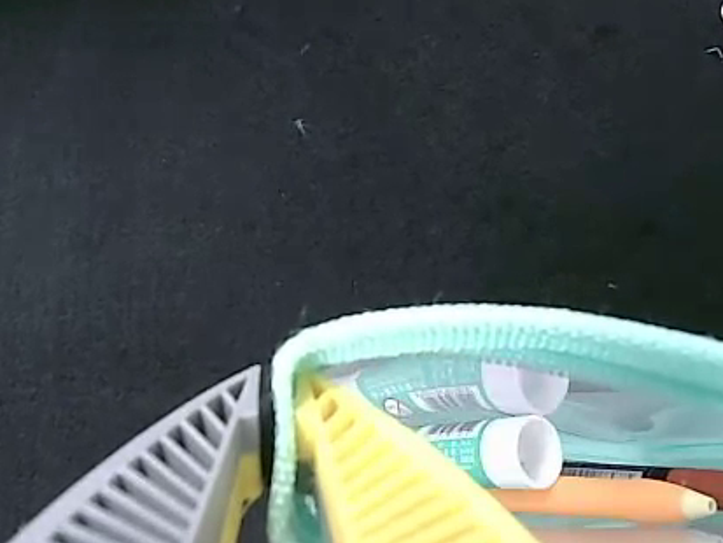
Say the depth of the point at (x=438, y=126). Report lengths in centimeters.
30.3 cm.
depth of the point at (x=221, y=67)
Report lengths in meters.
0.304 m.
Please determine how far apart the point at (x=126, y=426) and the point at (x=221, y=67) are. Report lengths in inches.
5.5 in.
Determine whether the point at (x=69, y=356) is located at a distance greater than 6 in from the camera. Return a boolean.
True
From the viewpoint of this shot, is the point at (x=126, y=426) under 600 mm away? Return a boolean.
True
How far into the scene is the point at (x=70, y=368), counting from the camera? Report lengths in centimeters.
28.3 cm.
